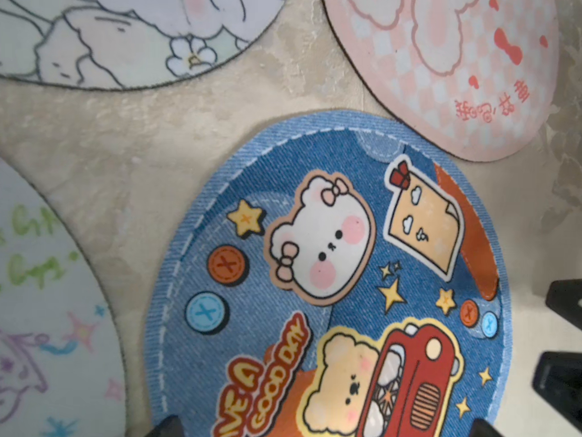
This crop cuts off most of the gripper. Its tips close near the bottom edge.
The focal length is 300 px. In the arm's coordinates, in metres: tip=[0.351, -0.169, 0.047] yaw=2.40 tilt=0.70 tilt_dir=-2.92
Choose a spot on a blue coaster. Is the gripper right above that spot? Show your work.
Blue coaster: pixel (326, 319)
Spot straight below the gripper: (305, 405)
Gap right in the picture ≈ 0.008 m
Gap up in the picture ≈ 0.032 m
Picture right, in the arm's axes = (cos(yaw), sin(yaw)) = (cos(2.40), sin(2.40)) = (-0.737, 0.675)
Picture up, in the arm's axes = (-sin(yaw), cos(yaw)) = (-0.675, -0.737)
Move = gap right × picture right + gap up × picture up = 0.008 × (-0.737, 0.675) + 0.032 × (-0.675, -0.737) = (-0.027, -0.018) m
New position = tip + move = (0.351, -0.169) + (-0.027, -0.018) = (0.324, -0.187) m
Length of the move = √((-0.027)² + (-0.018)²) = 0.032 m
Lined up (within 0.02 m)? 0.032 ≥ 0.02, so no
